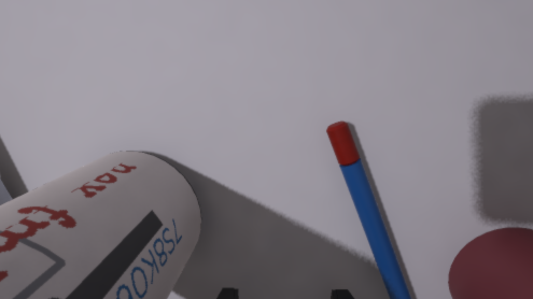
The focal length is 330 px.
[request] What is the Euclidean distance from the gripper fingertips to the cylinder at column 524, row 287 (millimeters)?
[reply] About 76 mm.
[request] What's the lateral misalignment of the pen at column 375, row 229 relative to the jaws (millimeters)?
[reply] Right: 31 mm.
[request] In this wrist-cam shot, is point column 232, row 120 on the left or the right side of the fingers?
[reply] Left.
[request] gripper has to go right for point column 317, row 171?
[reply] Yes.
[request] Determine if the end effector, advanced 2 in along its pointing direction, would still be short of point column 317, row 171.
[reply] No.
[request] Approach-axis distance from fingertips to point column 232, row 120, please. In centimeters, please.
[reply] About 2.9 cm.
